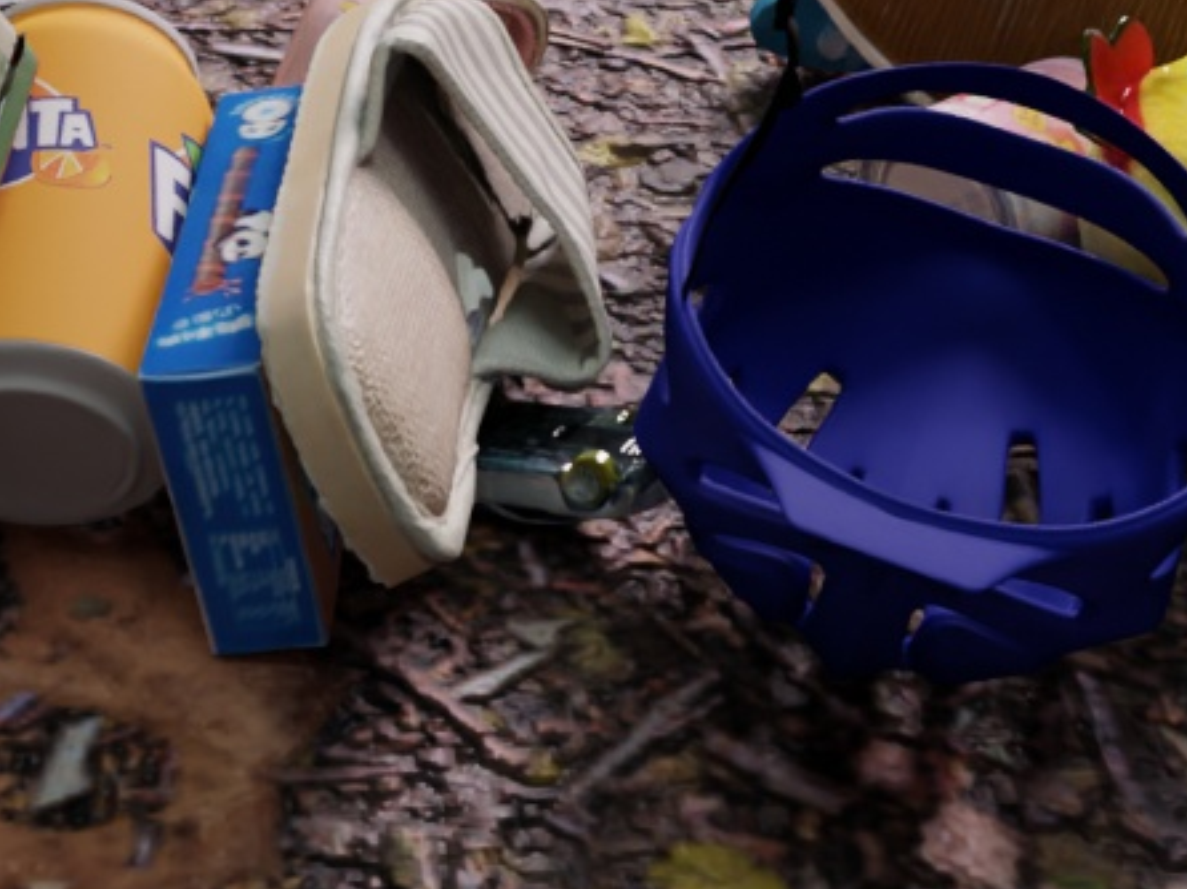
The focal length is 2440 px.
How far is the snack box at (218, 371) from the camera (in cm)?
65.9
